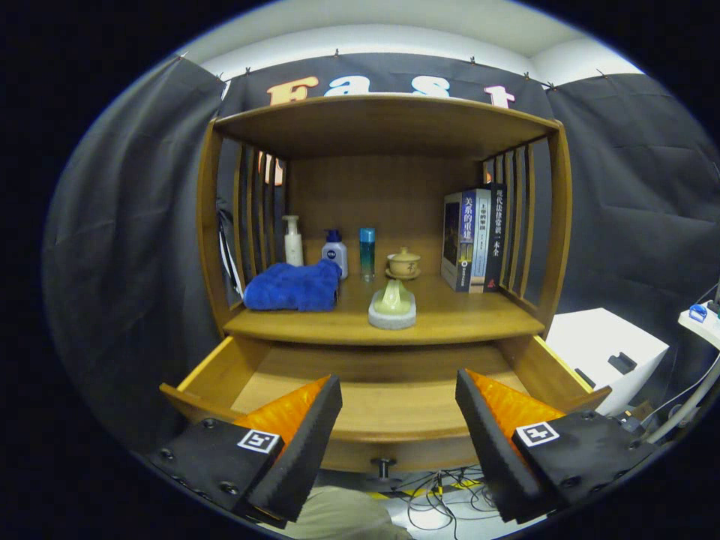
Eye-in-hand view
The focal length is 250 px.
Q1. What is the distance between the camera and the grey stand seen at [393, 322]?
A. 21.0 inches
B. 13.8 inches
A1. B

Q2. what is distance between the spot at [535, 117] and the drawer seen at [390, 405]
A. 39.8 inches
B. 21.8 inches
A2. B

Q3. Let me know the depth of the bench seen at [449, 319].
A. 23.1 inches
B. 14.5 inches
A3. B

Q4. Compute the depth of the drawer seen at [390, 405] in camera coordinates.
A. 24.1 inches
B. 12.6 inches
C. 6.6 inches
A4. B

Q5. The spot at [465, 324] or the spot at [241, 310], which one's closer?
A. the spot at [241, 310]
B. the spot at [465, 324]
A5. B

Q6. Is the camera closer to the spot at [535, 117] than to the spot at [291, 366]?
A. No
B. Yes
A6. B

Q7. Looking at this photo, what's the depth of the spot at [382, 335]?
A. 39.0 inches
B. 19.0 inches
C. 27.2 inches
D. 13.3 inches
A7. D

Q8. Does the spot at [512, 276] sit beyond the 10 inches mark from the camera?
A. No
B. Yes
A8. B

